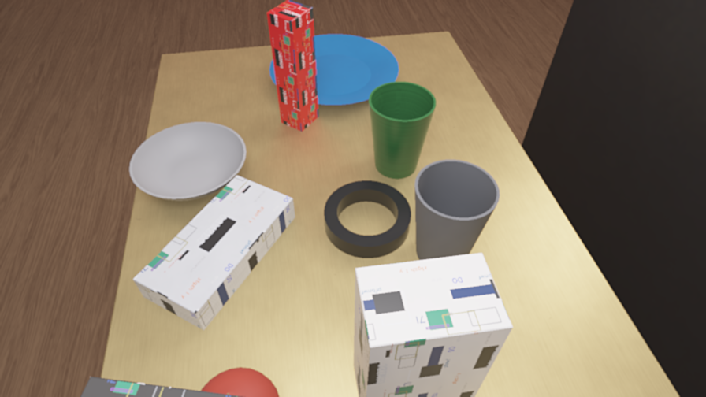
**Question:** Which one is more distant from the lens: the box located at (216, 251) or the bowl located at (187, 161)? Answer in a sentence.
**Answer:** In this photo, of the box located at (216, 251) and the bowl located at (187, 161), the more distant one is the bowl.

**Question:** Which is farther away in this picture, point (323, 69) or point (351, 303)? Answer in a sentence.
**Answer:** Of point (323, 69) and point (351, 303), the more distant from the viewpoint is point (323, 69).

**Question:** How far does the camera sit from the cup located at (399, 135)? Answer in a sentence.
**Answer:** From where the picture was taken, the cup located at (399, 135) is about 23.1 inches away.

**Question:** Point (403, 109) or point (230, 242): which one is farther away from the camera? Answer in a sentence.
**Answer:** Out of point (403, 109) and point (230, 242), the one further from the camera is point (403, 109).

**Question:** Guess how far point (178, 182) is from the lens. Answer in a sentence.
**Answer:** Point (178, 182) lies at roughly 25.4 inches from the camera.

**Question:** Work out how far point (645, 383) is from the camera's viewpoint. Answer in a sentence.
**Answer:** The range from the camera to point (645, 383) is 18.4 inches.

